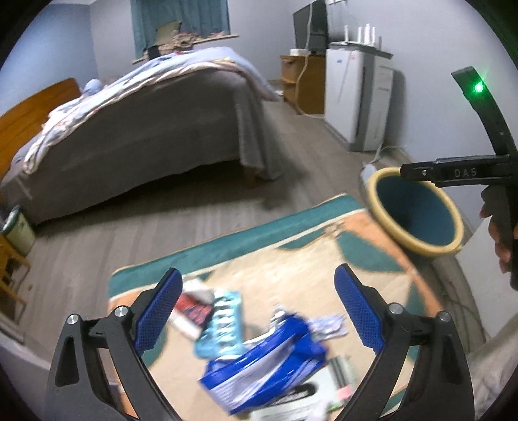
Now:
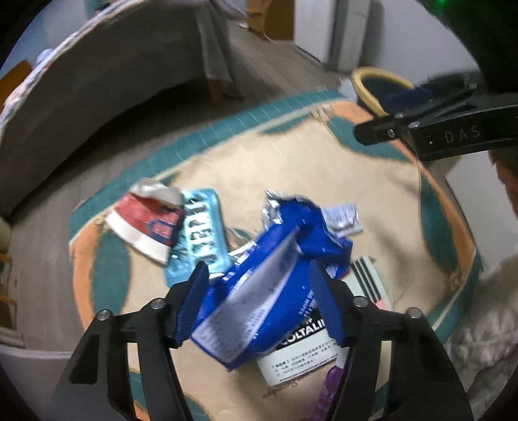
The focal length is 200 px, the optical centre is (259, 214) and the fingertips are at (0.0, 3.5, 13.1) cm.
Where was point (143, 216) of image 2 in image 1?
[181, 304]
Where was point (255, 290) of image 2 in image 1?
[257, 370]
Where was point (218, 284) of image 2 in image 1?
[232, 363]
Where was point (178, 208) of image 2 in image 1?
[209, 304]
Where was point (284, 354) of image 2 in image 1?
[270, 411]
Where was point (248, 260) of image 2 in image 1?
[255, 350]
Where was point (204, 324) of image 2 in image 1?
[219, 386]
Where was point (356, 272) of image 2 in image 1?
[332, 365]
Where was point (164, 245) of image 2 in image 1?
[196, 328]
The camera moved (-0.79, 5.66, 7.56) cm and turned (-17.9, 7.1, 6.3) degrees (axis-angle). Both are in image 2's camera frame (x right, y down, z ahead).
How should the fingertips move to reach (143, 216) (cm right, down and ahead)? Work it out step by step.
Same point in image 1: (181, 304)
Lens distortion: too large to triangulate
Estimated depth ≈ 18.2 cm
Right of the camera ≈ -12.0 cm
Down from the camera ≈ 0.2 cm
From the fingertips = (right, down, depth) - fingertips = (-12.0, 0.2, 18.2) - (0.0, 3.5, 13.1) = (-12.0, -3.3, 5.1) cm
Between the fingers? no
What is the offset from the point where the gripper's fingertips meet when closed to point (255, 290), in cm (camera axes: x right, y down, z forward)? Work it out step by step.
Same point in image 1: (257, 370)
Lens distortion: too large to triangulate
Estimated depth ≈ 13.2 cm
Right of the camera ≈ -0.3 cm
Down from the camera ≈ 5.3 cm
From the fingertips = (right, down, depth) - fingertips = (-0.3, 5.3, 13.2) - (0.0, 3.5, 13.1) = (-0.3, 1.8, 0.1) cm
Between the fingers? maybe
